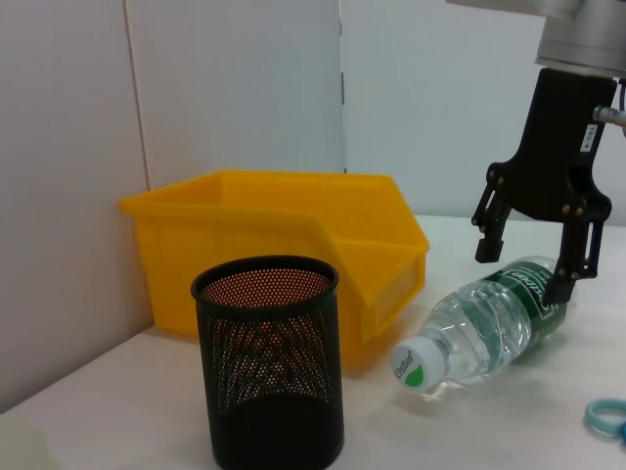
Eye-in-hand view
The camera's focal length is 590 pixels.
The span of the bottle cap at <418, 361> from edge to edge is 3.3 centimetres.
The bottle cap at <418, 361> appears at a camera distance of 36.6 centimetres.
